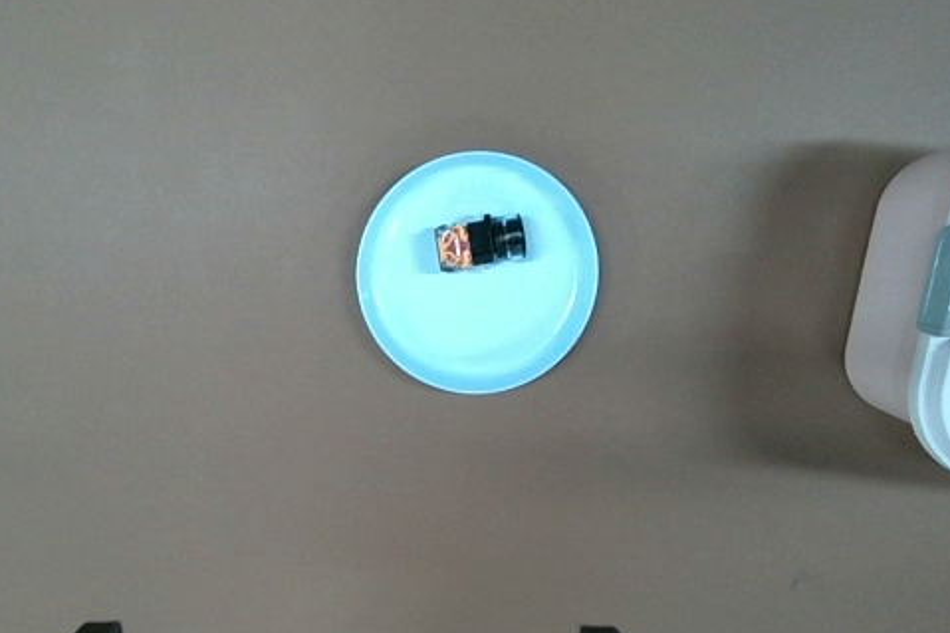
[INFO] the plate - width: 18.4cm
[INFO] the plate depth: 60.7cm
